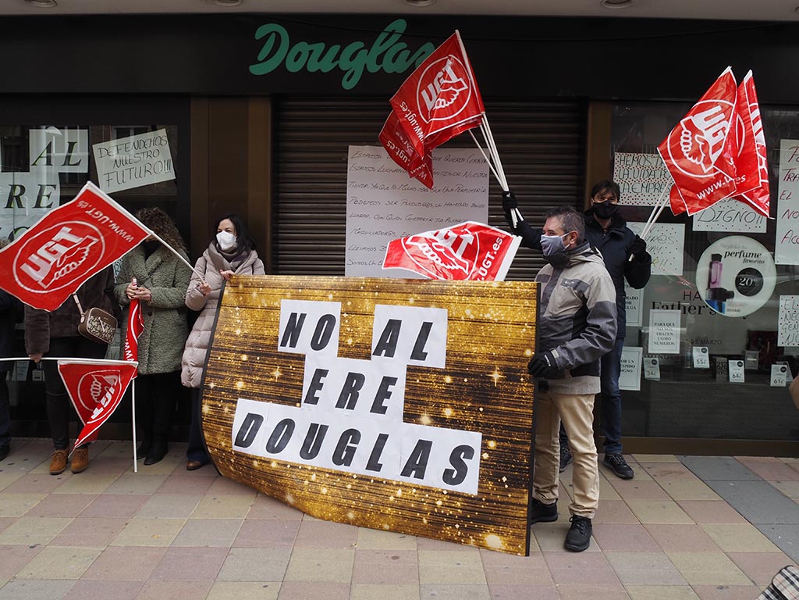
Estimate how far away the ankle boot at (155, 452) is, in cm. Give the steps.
Edges: (164, 439), (150, 465)
Real size ≈ 19.9 cm
Size in the image = √((164 − 150)² + (465 − 439)²) = 30 px
Focal length ≈ 650 px
Distance from the camera = focal length × real size ÷ size in the image = 650 × 19.9 ÷ 30 = 431.2 cm
